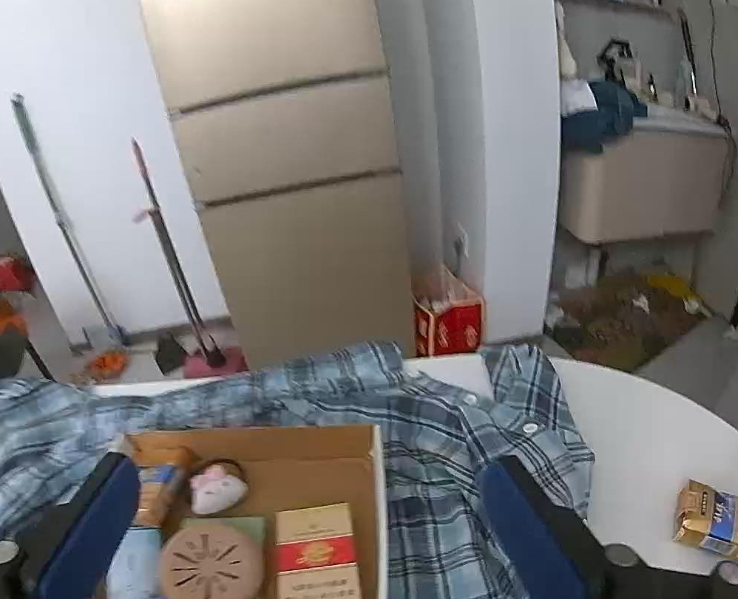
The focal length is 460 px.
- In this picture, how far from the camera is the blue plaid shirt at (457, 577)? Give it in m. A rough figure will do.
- Depth: 0.27m.
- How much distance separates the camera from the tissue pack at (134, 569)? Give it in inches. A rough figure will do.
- It's about 10in away.
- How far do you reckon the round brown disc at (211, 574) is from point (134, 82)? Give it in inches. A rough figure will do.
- About 60in, straight-line.
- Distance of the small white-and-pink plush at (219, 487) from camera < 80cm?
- Yes.
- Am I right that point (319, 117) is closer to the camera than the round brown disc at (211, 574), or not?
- No.
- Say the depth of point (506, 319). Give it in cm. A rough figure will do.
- Approximately 149cm.
